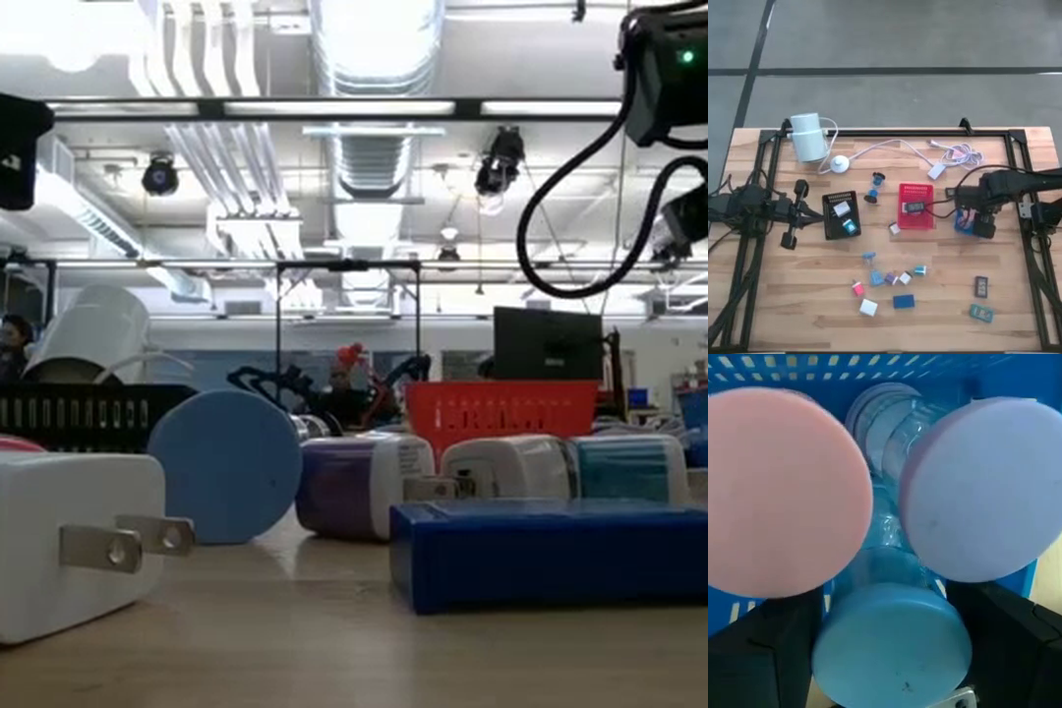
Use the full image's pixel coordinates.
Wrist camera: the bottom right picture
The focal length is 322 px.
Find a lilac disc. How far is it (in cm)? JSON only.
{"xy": [991, 487], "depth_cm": 6.7}
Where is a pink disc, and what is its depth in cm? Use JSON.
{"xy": [760, 492], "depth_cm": 6.0}
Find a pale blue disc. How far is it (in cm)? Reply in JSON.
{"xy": [891, 643], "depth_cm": 7.7}
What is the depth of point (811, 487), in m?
0.061
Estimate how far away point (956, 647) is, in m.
0.079
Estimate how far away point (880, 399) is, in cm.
13.7
